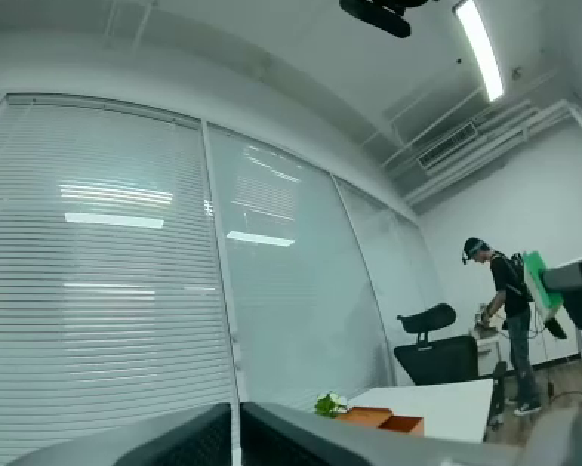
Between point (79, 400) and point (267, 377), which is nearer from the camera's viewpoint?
point (79, 400)

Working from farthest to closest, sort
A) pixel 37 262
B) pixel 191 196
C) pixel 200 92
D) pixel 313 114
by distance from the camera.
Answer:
pixel 313 114, pixel 200 92, pixel 191 196, pixel 37 262

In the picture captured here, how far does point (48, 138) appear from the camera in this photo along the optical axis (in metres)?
0.58

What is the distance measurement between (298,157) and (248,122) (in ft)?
1.38

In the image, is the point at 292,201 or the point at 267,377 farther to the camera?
the point at 292,201

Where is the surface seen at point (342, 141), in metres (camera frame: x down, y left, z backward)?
(-1.002, -0.584, -2.531)

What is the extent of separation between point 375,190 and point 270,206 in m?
1.64

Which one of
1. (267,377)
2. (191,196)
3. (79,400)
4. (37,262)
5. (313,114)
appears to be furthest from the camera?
(313,114)

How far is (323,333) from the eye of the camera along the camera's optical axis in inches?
38.83

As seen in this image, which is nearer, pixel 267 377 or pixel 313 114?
pixel 267 377

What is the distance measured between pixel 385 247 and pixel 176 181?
167.6 centimetres

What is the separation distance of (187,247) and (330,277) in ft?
2.52

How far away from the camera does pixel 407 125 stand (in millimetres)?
2670

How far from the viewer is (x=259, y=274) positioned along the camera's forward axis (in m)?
0.91

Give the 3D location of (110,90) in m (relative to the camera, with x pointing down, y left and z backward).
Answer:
(-0.847, 0.890, -0.904)

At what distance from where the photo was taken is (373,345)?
1.21m

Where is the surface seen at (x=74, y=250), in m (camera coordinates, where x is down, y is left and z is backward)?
(0.020, 0.652, -0.483)

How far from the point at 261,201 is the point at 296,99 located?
1.68 meters

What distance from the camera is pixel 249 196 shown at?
1.11 metres

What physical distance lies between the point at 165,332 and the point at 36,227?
56.3cm

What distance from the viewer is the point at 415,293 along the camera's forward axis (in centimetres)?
199.8

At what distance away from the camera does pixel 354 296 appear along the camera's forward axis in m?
1.28

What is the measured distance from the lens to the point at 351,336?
1.11m
